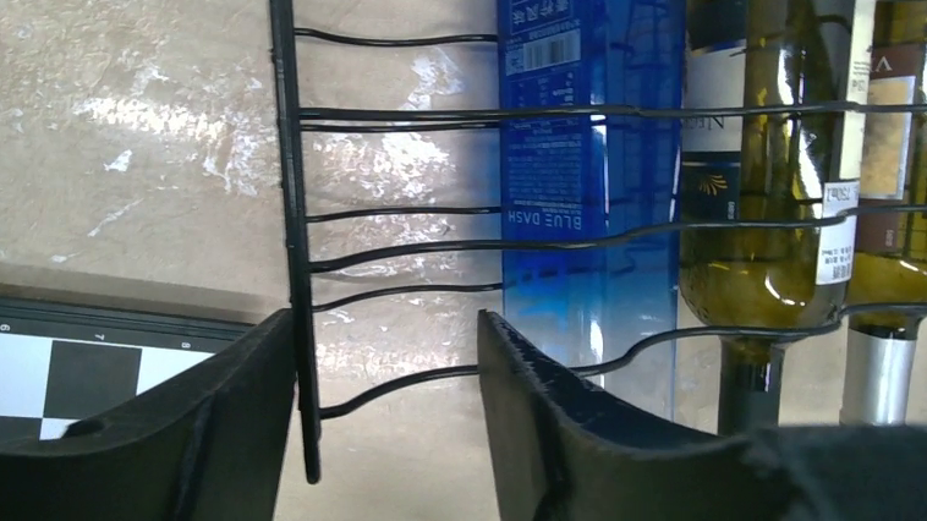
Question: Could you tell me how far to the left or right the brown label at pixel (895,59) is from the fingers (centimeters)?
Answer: Around 23.9 cm to the right.

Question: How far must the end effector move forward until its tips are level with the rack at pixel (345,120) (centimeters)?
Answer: Approx. 11.2 cm.

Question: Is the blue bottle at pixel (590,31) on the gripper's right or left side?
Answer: Right, no doubt.

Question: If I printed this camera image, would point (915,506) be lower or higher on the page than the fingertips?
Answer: In the camera image, point (915,506) appears lower than the fingertips.

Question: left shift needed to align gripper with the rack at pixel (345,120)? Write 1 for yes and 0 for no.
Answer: 1

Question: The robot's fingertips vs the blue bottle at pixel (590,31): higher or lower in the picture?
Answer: The robot's fingertips are lower in the picture.

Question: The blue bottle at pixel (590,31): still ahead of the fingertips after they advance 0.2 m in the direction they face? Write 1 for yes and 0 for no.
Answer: 0

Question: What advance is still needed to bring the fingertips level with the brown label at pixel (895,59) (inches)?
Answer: 5.8 in or so.

